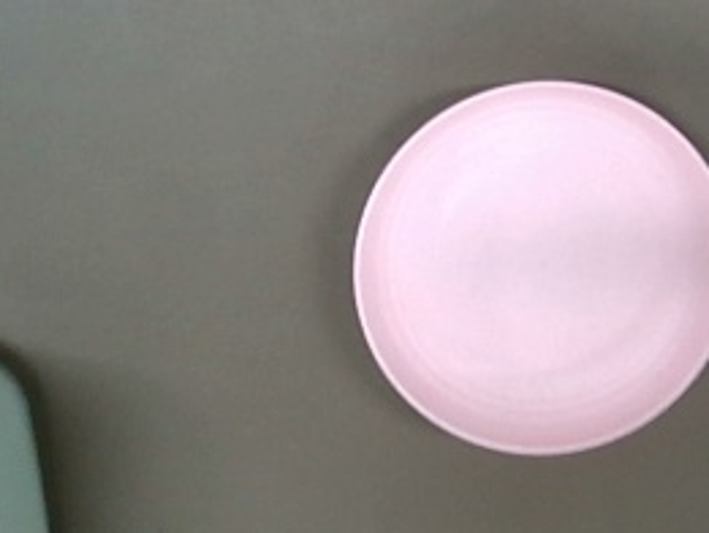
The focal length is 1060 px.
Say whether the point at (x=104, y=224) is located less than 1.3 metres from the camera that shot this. yes
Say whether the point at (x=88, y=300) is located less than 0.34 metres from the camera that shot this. no
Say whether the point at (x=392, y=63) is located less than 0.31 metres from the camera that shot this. no
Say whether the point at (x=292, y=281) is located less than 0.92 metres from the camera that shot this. yes
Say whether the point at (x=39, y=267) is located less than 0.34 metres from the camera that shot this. no
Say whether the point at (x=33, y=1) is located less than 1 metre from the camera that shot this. yes
